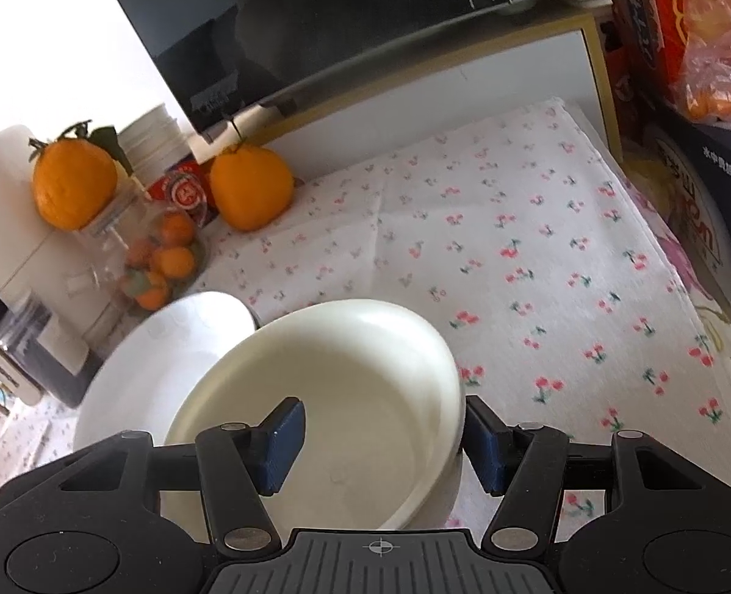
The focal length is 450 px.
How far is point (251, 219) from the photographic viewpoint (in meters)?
0.469

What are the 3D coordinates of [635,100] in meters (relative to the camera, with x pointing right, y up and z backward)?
(0.446, 0.327, -0.610)

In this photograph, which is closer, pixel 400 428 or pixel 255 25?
pixel 400 428

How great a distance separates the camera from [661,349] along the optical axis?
0.184 metres

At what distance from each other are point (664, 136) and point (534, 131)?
0.322m

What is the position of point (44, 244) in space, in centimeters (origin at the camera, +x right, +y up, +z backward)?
(-35.4, 5.7, -41.0)

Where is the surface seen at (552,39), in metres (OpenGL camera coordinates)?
(0.197, 0.276, -0.400)

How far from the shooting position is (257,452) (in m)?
0.099

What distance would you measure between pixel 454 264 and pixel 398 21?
25.4 centimetres

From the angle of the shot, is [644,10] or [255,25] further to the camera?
[644,10]

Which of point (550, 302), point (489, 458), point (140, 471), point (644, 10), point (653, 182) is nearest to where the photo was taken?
point (140, 471)

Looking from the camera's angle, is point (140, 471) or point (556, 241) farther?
point (556, 241)

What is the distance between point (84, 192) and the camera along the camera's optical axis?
0.374 meters

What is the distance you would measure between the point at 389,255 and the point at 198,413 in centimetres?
21.7

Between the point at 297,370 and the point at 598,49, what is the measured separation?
0.468 metres

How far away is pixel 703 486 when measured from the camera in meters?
0.058

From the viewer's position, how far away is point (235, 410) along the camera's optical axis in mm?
162

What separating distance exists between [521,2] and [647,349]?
1.150 feet

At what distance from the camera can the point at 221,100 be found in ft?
1.444

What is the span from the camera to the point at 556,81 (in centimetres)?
43.0

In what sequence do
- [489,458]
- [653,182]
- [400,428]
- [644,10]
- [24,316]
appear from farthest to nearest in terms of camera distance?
[653,182]
[644,10]
[24,316]
[400,428]
[489,458]

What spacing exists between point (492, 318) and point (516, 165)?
0.574 feet

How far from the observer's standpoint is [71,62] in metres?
0.507
